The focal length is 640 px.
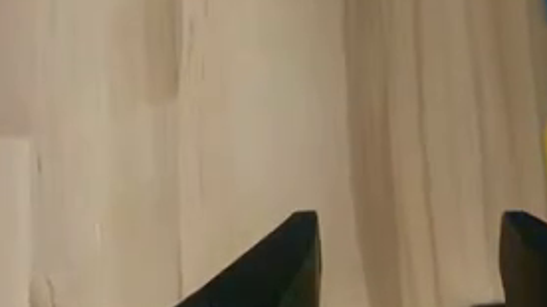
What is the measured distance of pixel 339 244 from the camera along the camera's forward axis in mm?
422

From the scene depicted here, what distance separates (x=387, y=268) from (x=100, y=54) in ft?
0.77

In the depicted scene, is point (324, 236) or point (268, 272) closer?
point (268, 272)

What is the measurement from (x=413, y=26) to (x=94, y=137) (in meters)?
0.22

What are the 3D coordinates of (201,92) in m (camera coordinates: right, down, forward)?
(-0.046, -0.041, 0.432)

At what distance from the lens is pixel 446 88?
16.91 inches

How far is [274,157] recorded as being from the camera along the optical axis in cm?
42.8

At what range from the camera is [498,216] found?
422mm

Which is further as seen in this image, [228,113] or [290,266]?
[228,113]

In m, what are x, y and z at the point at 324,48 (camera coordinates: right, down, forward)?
(0.035, -0.071, 0.433)

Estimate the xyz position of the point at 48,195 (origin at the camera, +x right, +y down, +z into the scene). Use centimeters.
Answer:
(-13.9, 2.6, 42.8)

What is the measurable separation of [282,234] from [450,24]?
374 millimetres

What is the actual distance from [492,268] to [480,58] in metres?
0.14

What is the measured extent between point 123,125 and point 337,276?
0.553 feet

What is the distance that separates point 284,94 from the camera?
0.43 meters

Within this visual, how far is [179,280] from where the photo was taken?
0.42 meters

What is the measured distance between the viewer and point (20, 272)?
424 mm

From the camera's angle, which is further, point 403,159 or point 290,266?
point 403,159

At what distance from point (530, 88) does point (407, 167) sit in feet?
0.34

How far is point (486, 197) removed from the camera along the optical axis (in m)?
0.42

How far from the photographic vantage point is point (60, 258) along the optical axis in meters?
0.42
